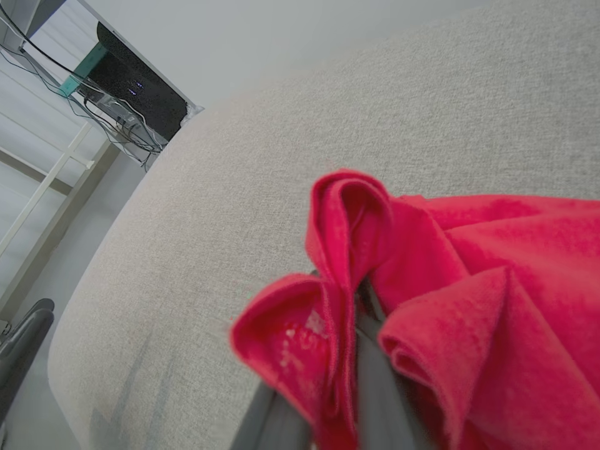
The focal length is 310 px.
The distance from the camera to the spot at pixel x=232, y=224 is 0.30 metres.
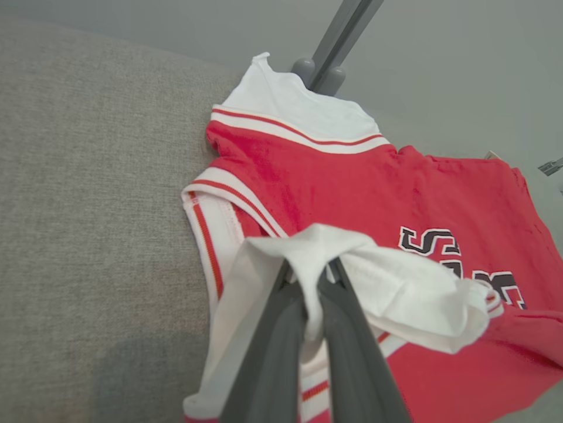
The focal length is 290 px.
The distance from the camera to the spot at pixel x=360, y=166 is 0.24 metres.
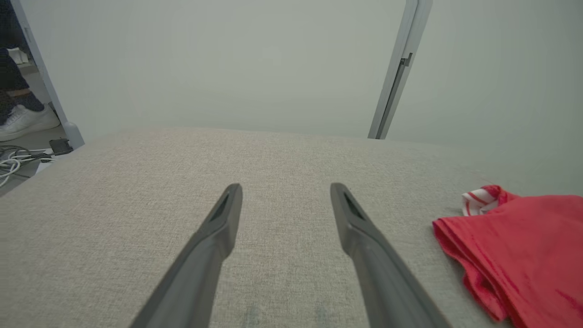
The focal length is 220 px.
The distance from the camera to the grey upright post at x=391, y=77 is 0.56 metres.
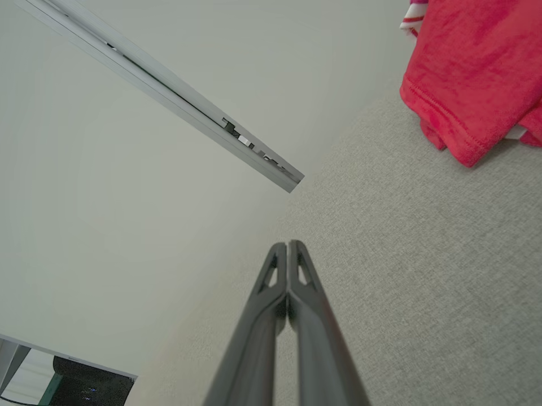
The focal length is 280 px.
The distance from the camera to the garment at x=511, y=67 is 0.17 metres.
